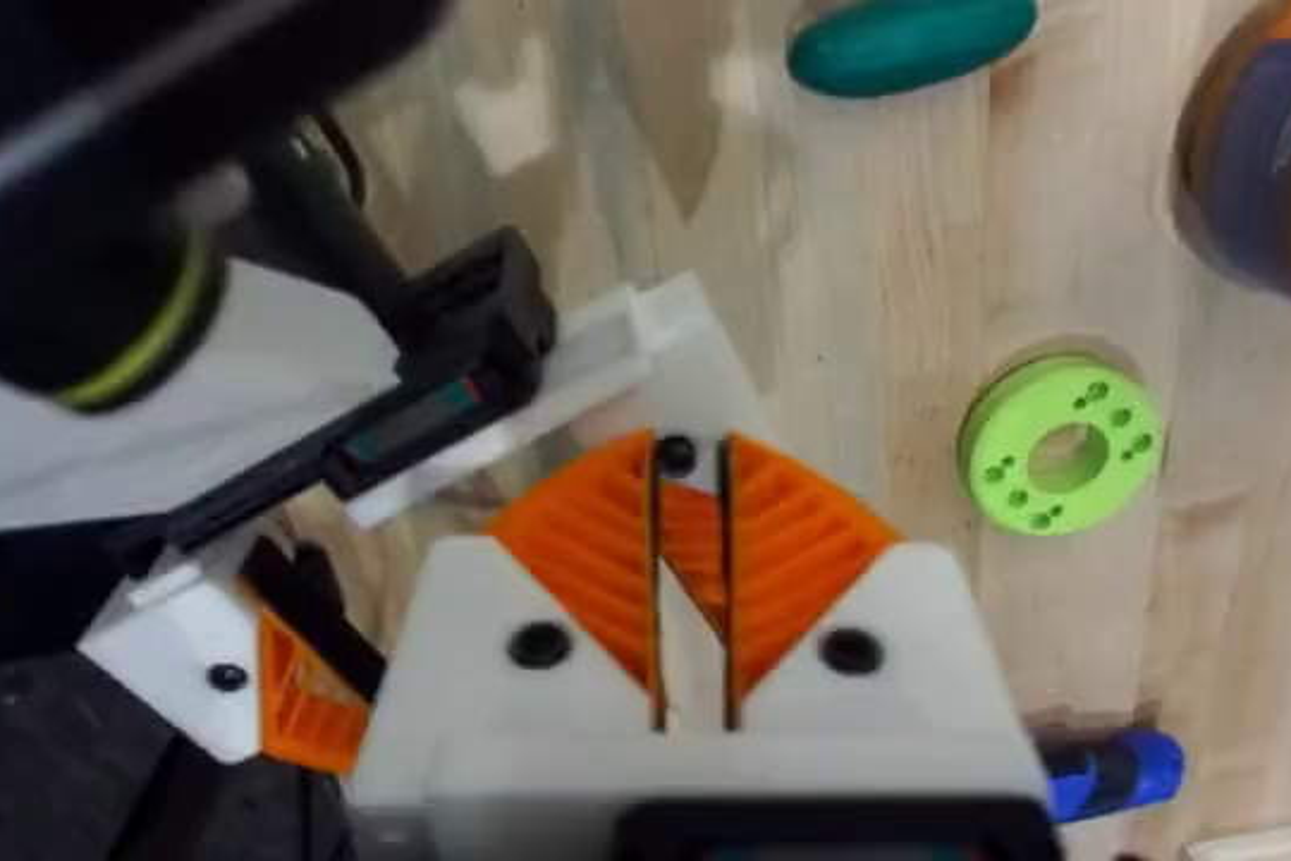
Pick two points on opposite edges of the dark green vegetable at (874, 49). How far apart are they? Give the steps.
True span ≈ 8.0 cm
Edges: (787, 49), (1014, 49)
Apparent span = 1014 - 787 = 227 px
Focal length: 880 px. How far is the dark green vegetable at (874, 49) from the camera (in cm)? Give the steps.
Depth = focal length * true span / apparent span = 880 * 8.0 / 227 = 31.0 cm
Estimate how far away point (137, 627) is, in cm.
21.0
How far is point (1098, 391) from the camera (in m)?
0.390
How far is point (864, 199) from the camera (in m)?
0.358
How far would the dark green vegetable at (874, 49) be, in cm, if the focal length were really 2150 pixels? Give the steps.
Depth = focal length * true span / apparent span = 2150 * 8.0 / 227 = 75.8 cm
